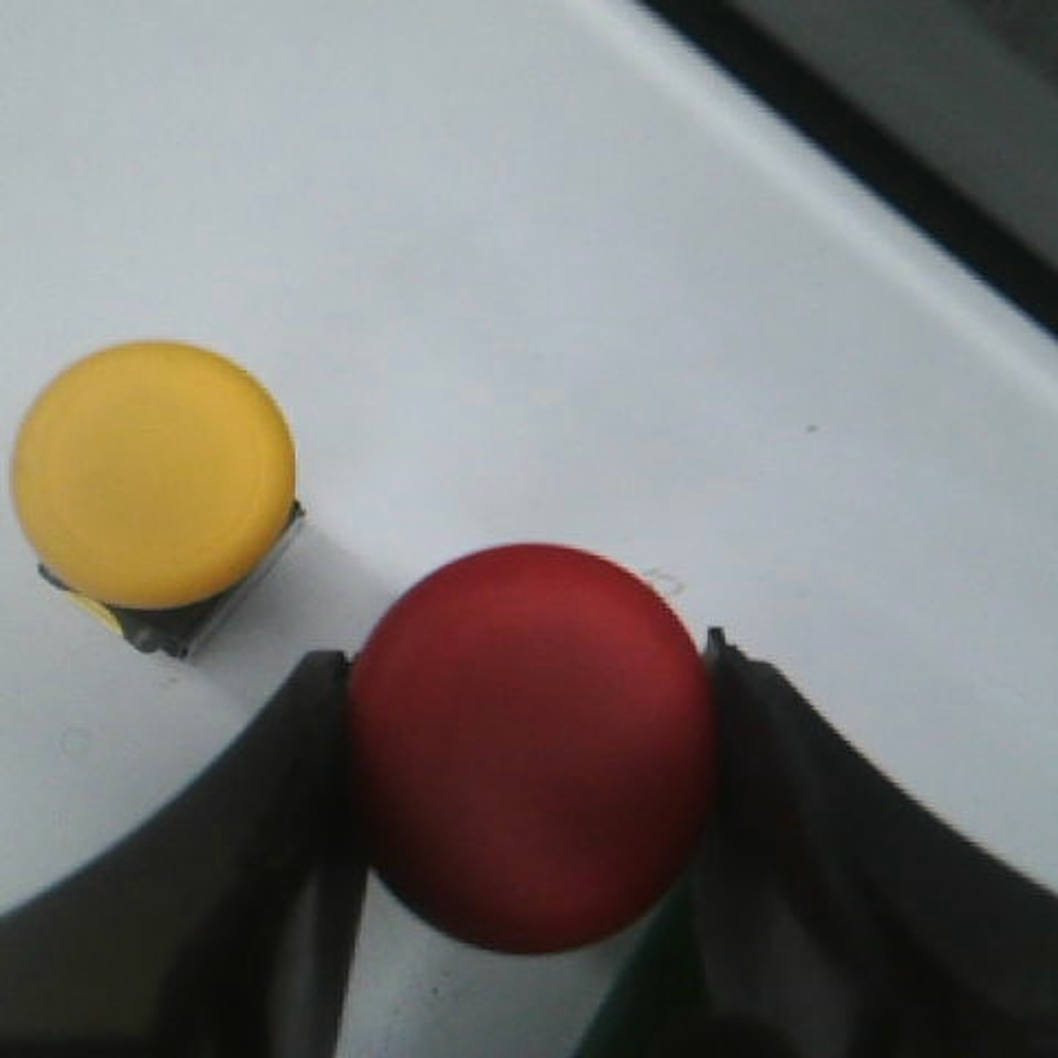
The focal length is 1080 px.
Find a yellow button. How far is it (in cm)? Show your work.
Location: (155, 452)
Edges: (153, 342), (153, 607)
Size in pixels = 607 - 342 = 265 px
Actual size ≈ 3.9 cm
Distance = focal length × actual size / size in pixels = 1080 × 3.9 / 265 = 15.9 cm
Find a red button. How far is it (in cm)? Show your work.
Location: (532, 715)
Edges: (532, 545), (532, 951)
Size in pixels = 951 - 545 = 406 px
Actual size ≈ 4.1 cm
Distance = focal length × actual size / size in pixels = 1080 × 4.1 / 406 = 10.9 cm
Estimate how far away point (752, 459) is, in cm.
26.1
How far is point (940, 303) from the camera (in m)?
0.28
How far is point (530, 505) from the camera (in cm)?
24.5
